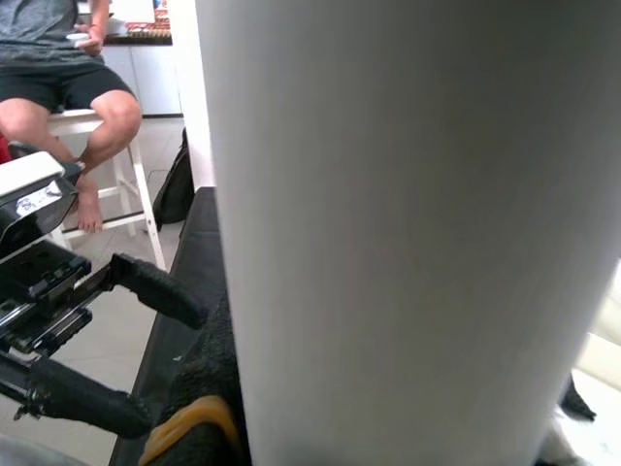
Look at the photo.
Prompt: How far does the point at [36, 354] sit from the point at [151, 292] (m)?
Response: 0.061m

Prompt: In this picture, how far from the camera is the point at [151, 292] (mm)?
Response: 231mm

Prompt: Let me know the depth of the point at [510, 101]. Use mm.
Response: 40mm

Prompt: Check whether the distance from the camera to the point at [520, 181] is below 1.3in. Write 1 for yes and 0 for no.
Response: 0

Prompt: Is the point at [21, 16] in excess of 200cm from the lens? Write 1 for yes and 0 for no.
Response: 0

